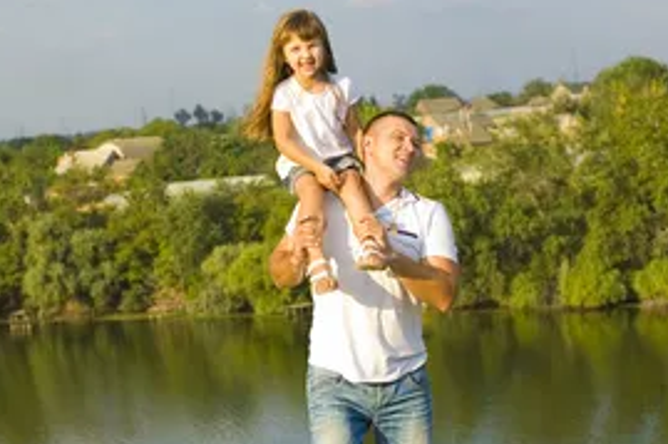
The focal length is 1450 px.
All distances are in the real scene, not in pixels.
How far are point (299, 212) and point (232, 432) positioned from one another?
66.5ft

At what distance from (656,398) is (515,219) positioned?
18.8 m

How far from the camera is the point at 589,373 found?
95.3ft

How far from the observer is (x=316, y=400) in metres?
4.36

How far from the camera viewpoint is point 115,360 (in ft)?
120

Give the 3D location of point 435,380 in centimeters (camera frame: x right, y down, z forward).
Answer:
(202, 316, 2877)

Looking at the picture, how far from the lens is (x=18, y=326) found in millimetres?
48888

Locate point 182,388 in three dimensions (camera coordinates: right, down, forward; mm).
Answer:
(-3186, 3500, 30229)

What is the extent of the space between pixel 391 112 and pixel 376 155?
137mm

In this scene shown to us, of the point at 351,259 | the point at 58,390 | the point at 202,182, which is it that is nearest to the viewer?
the point at 351,259

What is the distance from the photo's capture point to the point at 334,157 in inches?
174

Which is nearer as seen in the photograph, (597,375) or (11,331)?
(597,375)

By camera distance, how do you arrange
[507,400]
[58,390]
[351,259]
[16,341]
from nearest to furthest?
[351,259] → [507,400] → [58,390] → [16,341]

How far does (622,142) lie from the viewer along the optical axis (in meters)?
44.8

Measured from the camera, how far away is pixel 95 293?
49774 millimetres

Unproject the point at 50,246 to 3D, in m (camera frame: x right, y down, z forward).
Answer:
(-9.97, 0.86, 50.56)

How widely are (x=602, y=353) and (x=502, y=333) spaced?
559cm

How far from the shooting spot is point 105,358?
123ft

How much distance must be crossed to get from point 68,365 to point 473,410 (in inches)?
572

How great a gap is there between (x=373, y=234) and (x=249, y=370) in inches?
1129

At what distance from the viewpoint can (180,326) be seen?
4514 centimetres

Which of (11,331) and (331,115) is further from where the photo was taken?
(11,331)

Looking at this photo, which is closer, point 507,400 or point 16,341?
point 507,400
